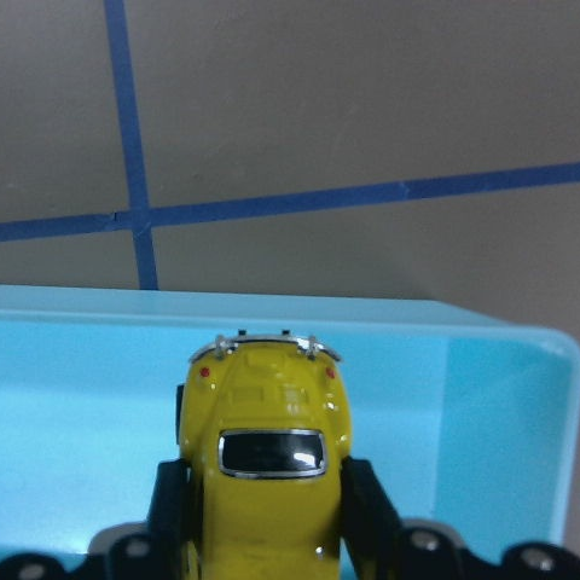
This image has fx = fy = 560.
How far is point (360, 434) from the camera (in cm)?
30.0
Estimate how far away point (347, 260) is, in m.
0.290
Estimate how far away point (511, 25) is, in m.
0.269
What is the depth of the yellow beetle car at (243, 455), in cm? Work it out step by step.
Physical size ≈ 4.5 cm
Endpoints: (180, 455), (347, 455)
Size in the image = 347 − 180 = 167 px
Distance = focal length × physical size / size in the image = 560 × 4.5 / 167 = 15.1 cm
